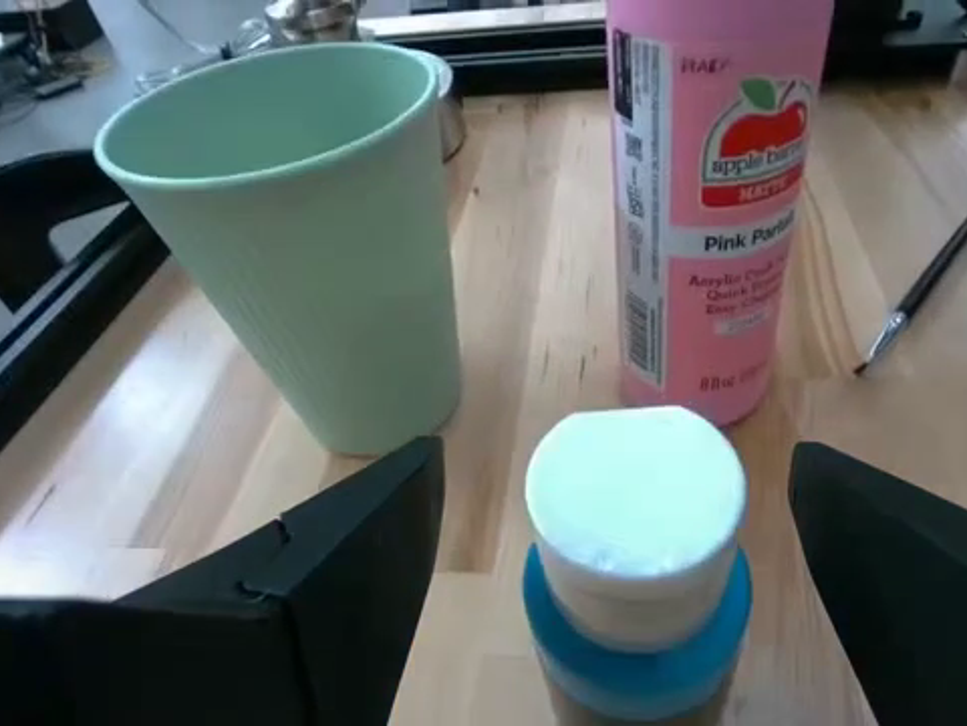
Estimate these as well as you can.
- Which side, left or right, should the arm veer to deliberately nudge the taller pink bottle at x=714, y=59?
(a) left (b) right
- b
- Sorting by position in the frame with the highest in the image listed first, which of the pale green cup at x=285, y=249 or the taller pink bottle at x=714, y=59 comes first?
(a) the taller pink bottle (b) the pale green cup
- a
- Pushing the pale green cup at x=285, y=249 from its right side in the image, would it travel toward the edge or the middle of the photo?
(a) the middle (b) the edge
- b
- Suppose the picture is mirrored left-to-right. Is the pale green cup at x=285, y=249 then to the right or left of the white cap at x=633, y=480?
(a) left (b) right
- b
- Which of the pale green cup at x=285, y=249 or the white cap at x=633, y=480 could the wrist camera touch with a longer straight move?
(a) the white cap (b) the pale green cup
- b
- Which vertical edge of the frame is not the closest one to the white cap at x=633, y=480, right or left?
(a) left (b) right
- a
